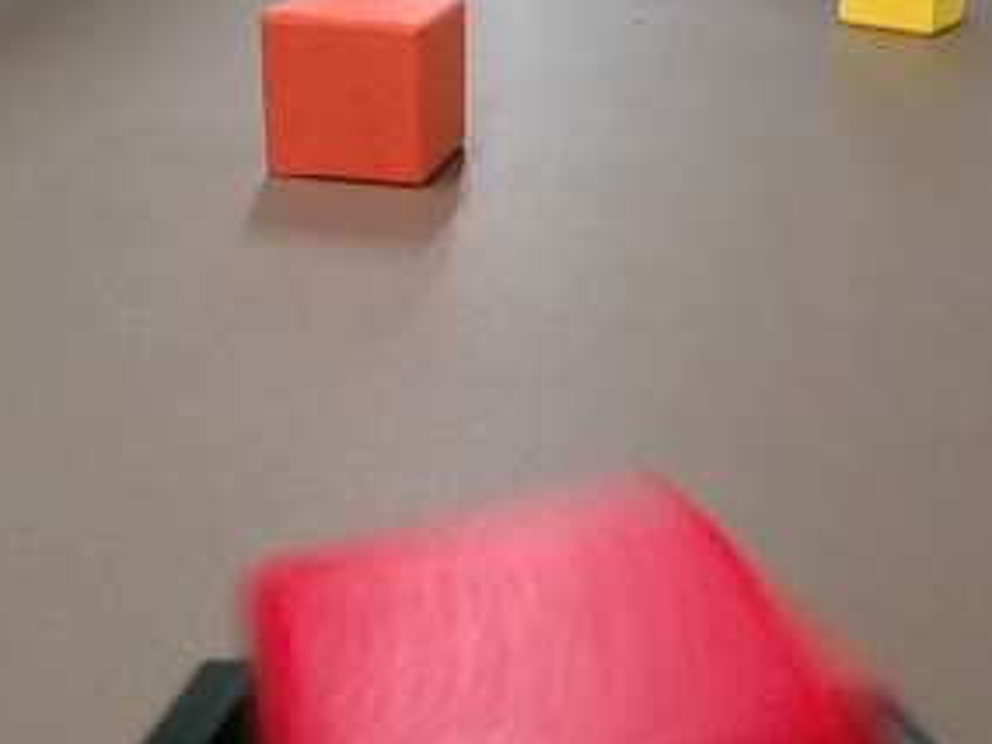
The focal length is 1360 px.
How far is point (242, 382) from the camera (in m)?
0.275
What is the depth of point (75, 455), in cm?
24.4
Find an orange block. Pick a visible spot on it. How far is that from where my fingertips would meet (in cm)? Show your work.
Where the fingertips would meet: at (552, 718), depth ≈ 16.4 cm
Orange block: at (365, 68), depth ≈ 38.4 cm
Forward = object depth − fingertip depth = 38.4 − 16.4 = 22.0 cm
Right of the fingertips ≈ -6.7 cm
Down from the fingertips ≈ -10.1 cm
Total distance = √(forward² + right² + down²) = √(22.0² + (-6.7)² + (-10.1)²) = 25.1 cm
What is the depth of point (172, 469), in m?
0.241
